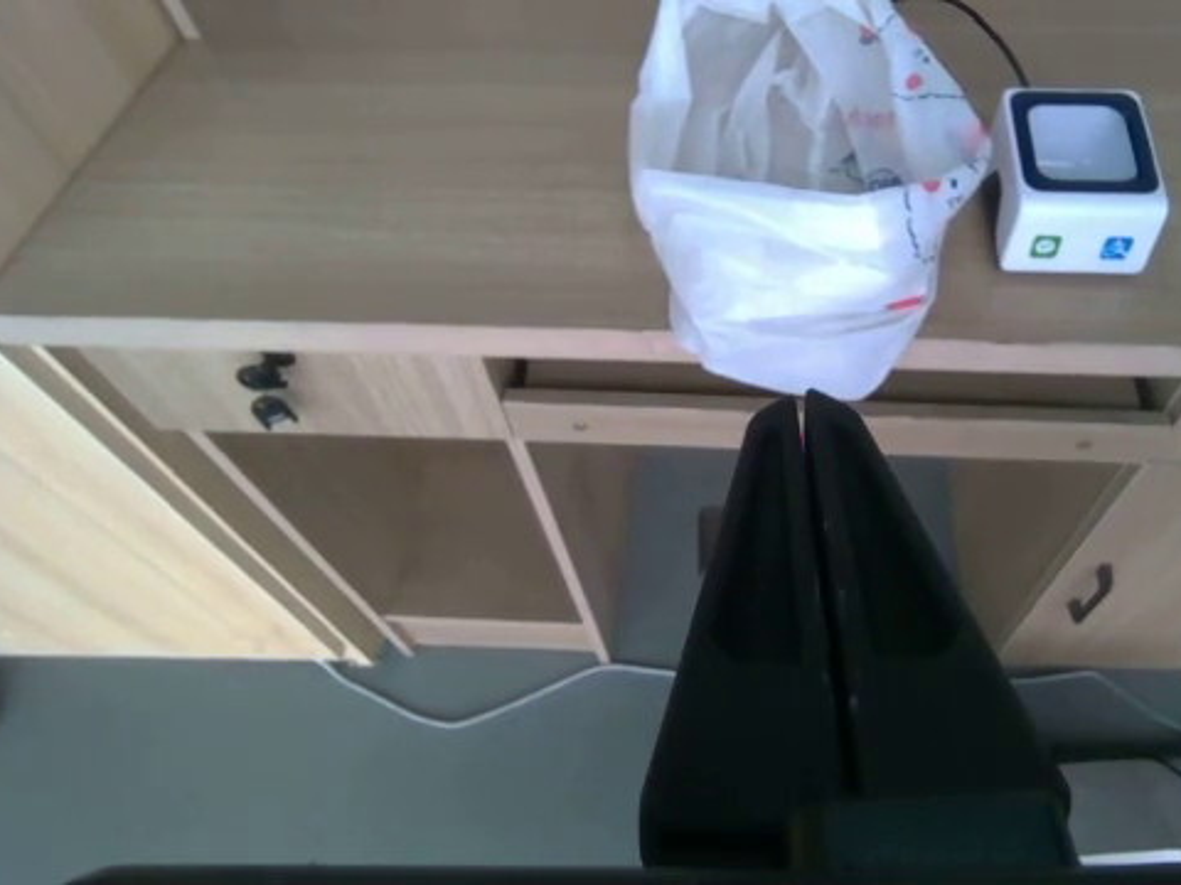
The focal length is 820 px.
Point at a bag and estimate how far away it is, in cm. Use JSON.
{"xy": [805, 131], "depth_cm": 63.7}
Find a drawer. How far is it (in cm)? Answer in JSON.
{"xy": [357, 394], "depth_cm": 61.6}
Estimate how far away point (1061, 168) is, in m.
0.526
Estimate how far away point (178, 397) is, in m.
0.629
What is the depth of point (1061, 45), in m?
0.717
